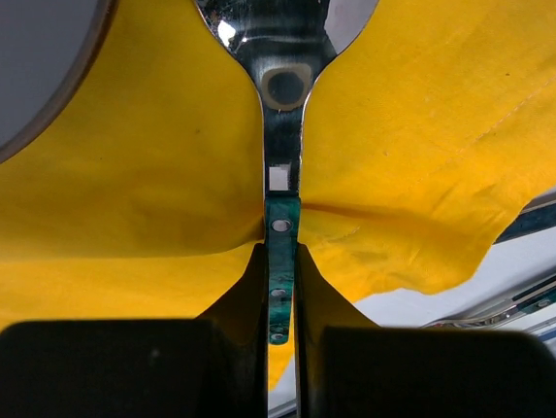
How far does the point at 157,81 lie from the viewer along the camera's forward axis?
0.098 m

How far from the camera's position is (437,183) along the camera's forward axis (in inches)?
5.24

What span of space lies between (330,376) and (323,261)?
125mm

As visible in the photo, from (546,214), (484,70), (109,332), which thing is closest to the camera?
(109,332)

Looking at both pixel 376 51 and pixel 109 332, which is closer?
pixel 109 332

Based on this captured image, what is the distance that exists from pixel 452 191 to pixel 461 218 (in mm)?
15

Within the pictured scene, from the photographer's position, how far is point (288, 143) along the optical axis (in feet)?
0.347

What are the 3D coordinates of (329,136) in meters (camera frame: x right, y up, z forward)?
(0.016, 0.022, 0.115)

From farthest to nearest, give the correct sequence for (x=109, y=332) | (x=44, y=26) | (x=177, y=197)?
(x=177, y=197) → (x=44, y=26) → (x=109, y=332)

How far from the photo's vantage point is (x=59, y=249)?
5.61 inches

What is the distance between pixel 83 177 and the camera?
0.121 m

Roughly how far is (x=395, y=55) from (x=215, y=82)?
0.047 m

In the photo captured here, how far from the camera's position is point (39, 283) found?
0.549 ft

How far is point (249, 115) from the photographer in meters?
0.108

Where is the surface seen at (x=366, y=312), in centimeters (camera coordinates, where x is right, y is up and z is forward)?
(5.0, -5.8, 21.4)

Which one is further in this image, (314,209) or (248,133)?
(314,209)

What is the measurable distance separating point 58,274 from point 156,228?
5.7 centimetres

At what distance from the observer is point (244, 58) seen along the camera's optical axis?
88 mm

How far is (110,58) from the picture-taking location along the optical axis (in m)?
0.092

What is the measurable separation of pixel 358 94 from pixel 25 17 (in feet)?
0.254

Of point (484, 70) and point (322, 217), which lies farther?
point (322, 217)

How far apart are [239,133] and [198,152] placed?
0.57 inches

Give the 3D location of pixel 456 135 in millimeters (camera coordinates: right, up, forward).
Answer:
(56, 23, 116)
